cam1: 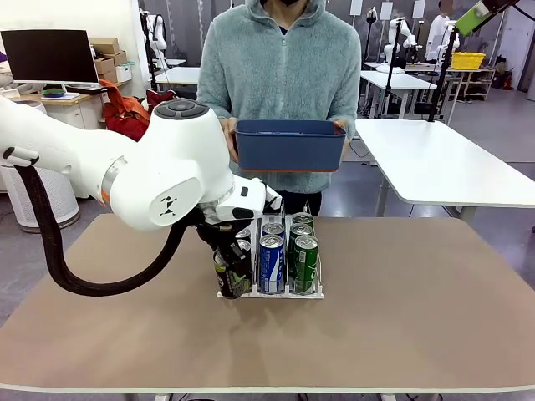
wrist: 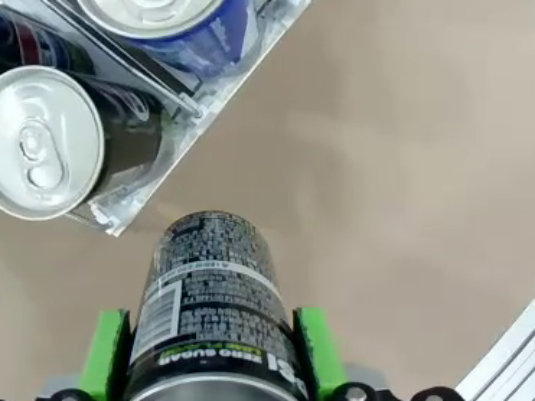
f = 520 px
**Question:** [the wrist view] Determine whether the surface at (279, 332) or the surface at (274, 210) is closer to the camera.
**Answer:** surface at (279, 332)

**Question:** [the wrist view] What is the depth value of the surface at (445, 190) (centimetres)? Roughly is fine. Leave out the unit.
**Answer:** 28

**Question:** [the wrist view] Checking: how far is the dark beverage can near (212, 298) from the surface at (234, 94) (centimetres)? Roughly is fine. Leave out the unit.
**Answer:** 17

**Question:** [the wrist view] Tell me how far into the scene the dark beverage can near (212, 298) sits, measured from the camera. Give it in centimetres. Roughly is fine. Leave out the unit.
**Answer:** 13

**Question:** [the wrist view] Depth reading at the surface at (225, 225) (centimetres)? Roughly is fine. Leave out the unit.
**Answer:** 18

